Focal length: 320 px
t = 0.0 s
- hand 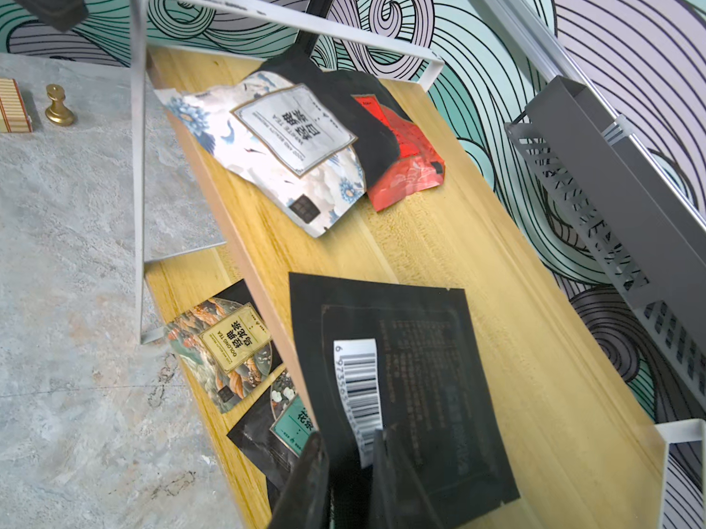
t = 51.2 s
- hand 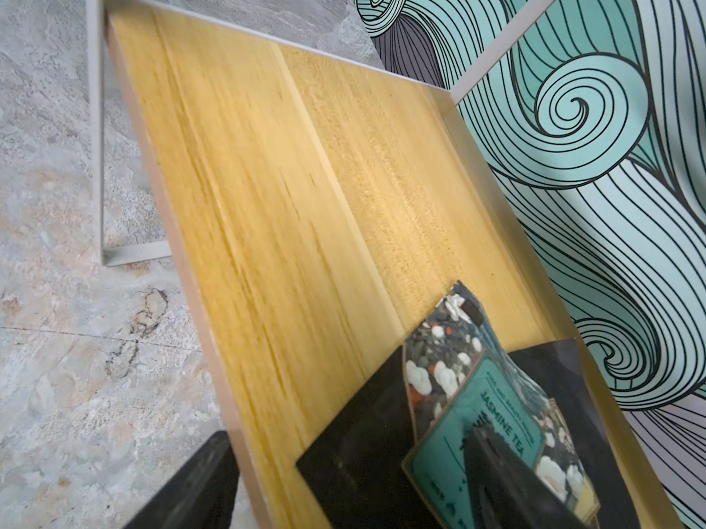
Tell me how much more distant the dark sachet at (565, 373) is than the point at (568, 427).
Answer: 0.023 metres.
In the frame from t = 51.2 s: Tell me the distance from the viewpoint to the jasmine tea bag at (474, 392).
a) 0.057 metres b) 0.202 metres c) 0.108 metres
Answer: c)
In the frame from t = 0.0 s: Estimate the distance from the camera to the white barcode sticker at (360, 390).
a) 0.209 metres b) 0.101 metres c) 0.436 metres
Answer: b)
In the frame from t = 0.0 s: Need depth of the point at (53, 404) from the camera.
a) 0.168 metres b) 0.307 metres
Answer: b)
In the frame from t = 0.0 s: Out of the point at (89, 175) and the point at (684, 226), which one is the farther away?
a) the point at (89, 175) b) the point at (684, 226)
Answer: a)
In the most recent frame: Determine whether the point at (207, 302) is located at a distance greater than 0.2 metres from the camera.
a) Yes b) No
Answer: b)
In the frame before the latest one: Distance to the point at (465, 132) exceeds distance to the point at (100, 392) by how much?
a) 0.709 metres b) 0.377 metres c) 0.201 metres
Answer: c)
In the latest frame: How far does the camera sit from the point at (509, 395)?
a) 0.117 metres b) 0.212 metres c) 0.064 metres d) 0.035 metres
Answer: a)
